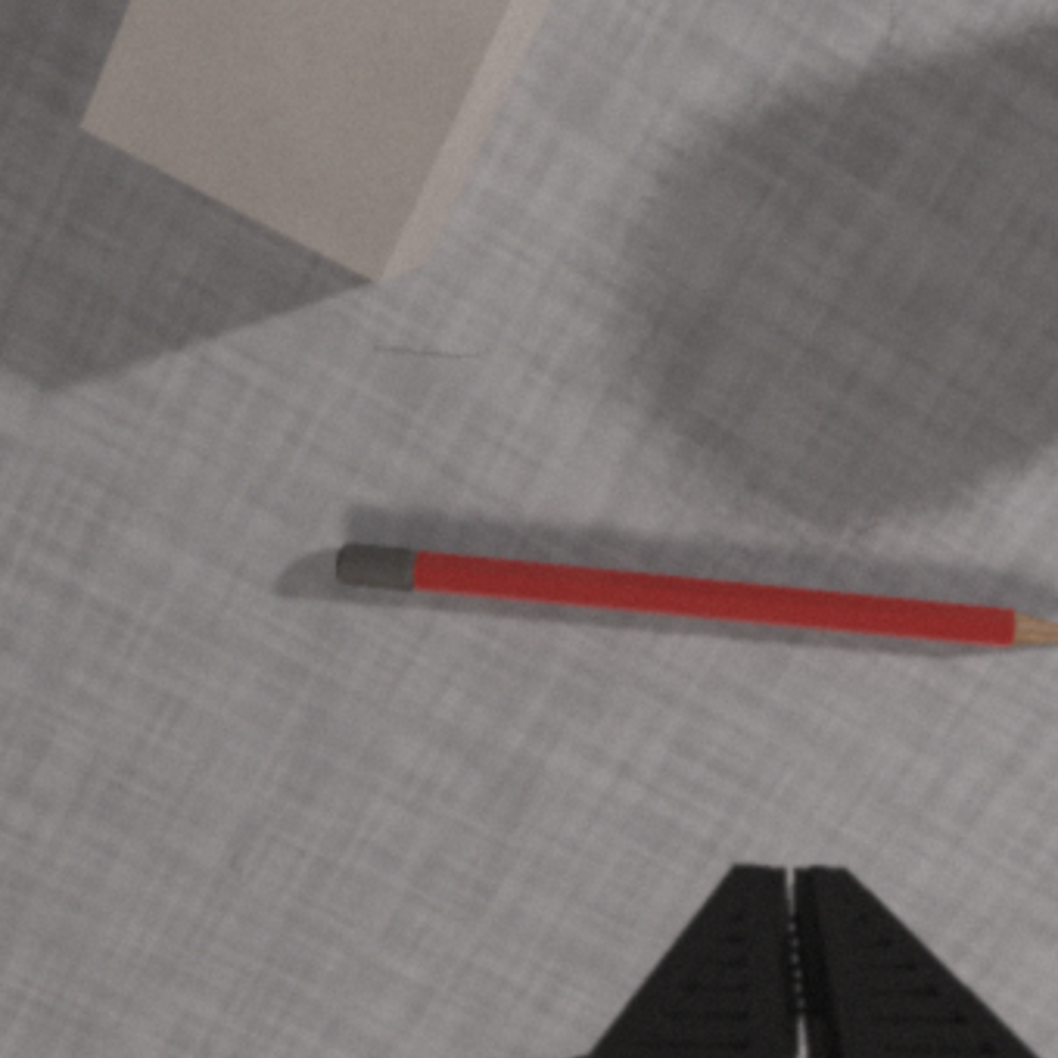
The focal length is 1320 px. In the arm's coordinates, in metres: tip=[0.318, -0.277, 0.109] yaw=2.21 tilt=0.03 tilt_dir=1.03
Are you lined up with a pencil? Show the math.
Pencil: pixel (695, 599)
Spot straight below the gripper: (751, 561)
Gap right in the picture ~ -0.011 m
Gap up in the picture ~ -0.006 m
Picture right, in the arm's axes = (cos(yaw), sin(yaw)) = (cos(2.21), sin(2.21)) = (-0.597, 0.803)
Picture up, in the arm's axes = (-sin(yaw), cos(yaw)) = (-0.803, -0.597)
Move = gap right * picture right + gap up * picture up = -0.011 * (-0.597, 0.803) + (-0.006) * (-0.803, -0.597) = (0.011, -0.005) m
New position = tip + move = (0.318, -0.277) + (0.011, -0.005) = (0.329, -0.282) m
Distance to move = sqrt(0.011**2 + (-0.005)**2) = 0.012 m
Lined up (within 0.02 m)? 0.012 < 0.02, so yes
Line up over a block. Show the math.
Block: pixel (328, 17)
Spot straight below the gripper: (751, 561)
Gap right in the picture ~ -0.068 m
Gap up in the picture ~ 0.096 m
Picture right, in the arm's axes = (cos(yaw), sin(yaw)) = (cos(2.21), sin(2.21)) = (-0.597, 0.803)
Picture up, in the arm's axes = (-sin(yaw), cos(yaw)) = (-0.803, -0.597)
Move = gap right * picture right + gap up * picture up = -0.068 * (-0.597, 0.803) + 0.096 * (-0.803, -0.597) = (-0.036, -0.112) m
New position = tip + move = (0.318, -0.277) + (-0.036, -0.112) = (0.282, -0.389) m
Distance to move = sqrt((-0.036)**2 + (-0.112)**2) = 0.118 m
Lined up to begin with (within 0.02 m)? 0.118 >= 0.02, so no
